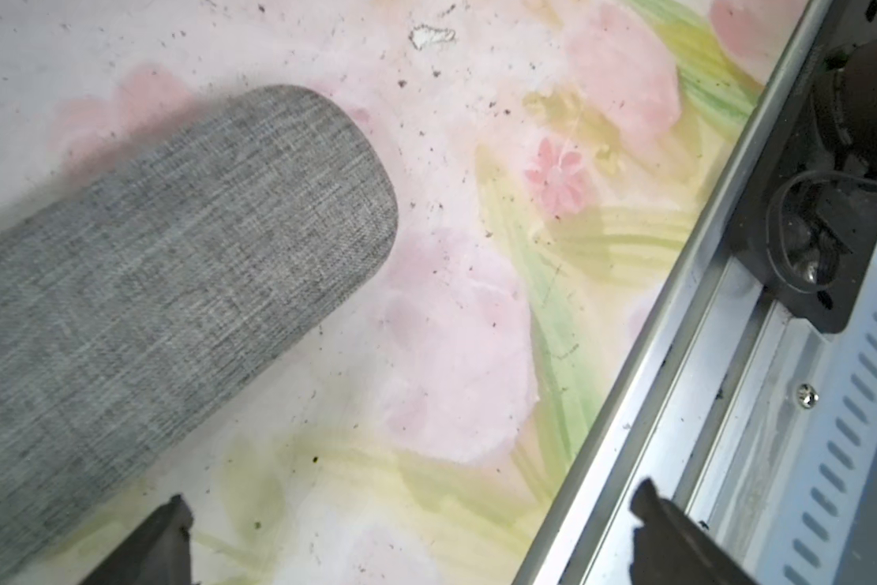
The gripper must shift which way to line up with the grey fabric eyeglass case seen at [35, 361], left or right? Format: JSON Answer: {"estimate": "left"}
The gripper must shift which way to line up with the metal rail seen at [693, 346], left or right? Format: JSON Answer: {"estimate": "right"}
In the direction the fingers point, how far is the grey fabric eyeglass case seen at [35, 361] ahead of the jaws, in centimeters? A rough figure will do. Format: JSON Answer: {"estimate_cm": 3}
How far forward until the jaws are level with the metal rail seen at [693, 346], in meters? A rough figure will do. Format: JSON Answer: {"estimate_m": 0.12}
